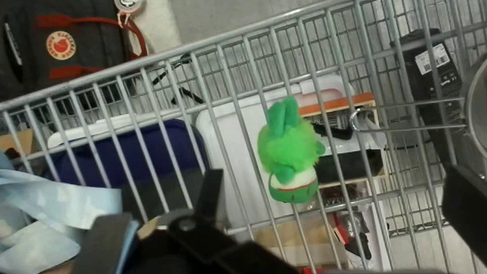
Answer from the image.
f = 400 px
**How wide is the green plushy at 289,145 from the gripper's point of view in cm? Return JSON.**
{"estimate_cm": 4.9}

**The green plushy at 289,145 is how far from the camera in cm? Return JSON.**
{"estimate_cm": 29.5}

